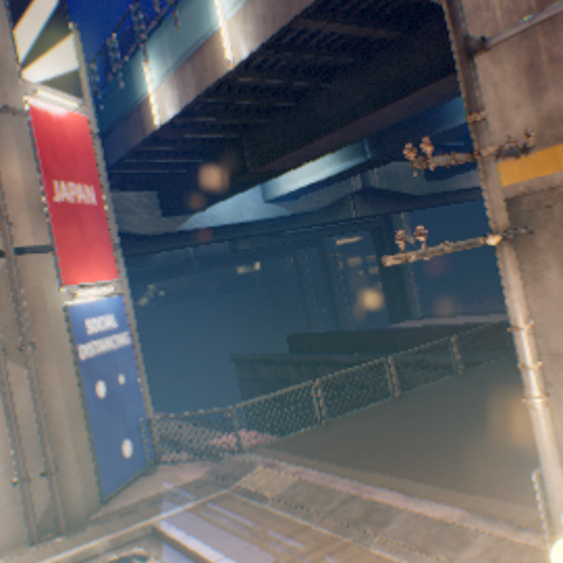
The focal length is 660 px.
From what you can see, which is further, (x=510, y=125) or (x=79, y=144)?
(x=79, y=144)

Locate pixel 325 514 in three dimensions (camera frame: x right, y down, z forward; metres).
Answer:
(0.77, 3.90, 11.45)

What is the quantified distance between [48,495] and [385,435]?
720 cm

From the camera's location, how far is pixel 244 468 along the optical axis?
1485 centimetres

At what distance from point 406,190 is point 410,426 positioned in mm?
24807

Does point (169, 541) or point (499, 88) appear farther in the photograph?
point (169, 541)

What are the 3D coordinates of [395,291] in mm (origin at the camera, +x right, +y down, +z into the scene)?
(10167, 743, 58213)

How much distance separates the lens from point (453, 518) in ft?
32.0

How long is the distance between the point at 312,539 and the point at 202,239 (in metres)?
23.5

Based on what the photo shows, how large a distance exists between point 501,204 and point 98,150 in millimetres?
13015

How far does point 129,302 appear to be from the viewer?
58.1 ft

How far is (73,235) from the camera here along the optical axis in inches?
611

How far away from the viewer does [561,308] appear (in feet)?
28.2

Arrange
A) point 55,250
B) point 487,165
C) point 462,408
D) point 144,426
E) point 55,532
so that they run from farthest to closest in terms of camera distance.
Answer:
point 144,426
point 462,408
point 55,250
point 55,532
point 487,165

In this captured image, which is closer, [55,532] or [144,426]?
[55,532]

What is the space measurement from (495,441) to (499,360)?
26.7ft

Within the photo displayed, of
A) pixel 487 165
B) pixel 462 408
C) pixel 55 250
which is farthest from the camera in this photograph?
pixel 462 408

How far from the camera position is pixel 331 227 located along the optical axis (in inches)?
2155

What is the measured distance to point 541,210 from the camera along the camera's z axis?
8573 millimetres

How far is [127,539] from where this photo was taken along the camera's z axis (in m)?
13.0

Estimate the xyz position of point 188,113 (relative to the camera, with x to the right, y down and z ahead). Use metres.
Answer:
(-2.80, -5.18, 20.11)

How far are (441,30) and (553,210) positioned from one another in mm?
7872

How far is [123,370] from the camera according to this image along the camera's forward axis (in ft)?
54.5
